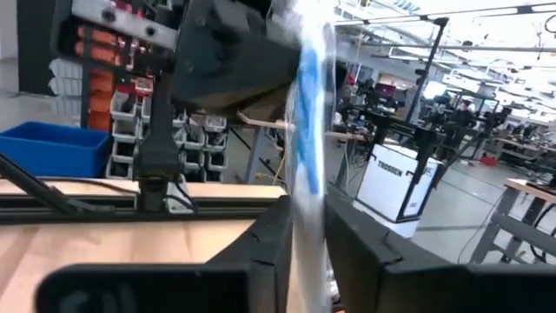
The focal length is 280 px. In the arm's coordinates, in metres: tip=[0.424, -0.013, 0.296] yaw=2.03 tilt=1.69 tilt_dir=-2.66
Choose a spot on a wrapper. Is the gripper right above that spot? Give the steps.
Wrapper: pixel (308, 130)
Going straight down, the gripper lands at: (306, 205)
Gap right in the image: about -0.005 m
Gap up in the image: about -0.001 m
Image right, in the arm's axes = (cos(yaw), sin(yaw)) = (cos(2.03), sin(2.03)) = (-0.443, 0.896)
Image up, in the arm's axes = (-sin(yaw), cos(yaw)) = (-0.896, -0.443)
Move = gap right * image right + gap up * image up = -0.005 * (-0.443, 0.896) + (-0.001) * (-0.896, -0.443) = (0.003, -0.004) m
Goal = tip + move = (0.424, -0.013) + (0.003, -0.004) = (0.427, -0.017) m
Distance to move = sqrt(0.003^2 + (-0.004)^2) = 0.005 m
Lined up (within 0.02 m)? 0.005 < 0.02, so yes
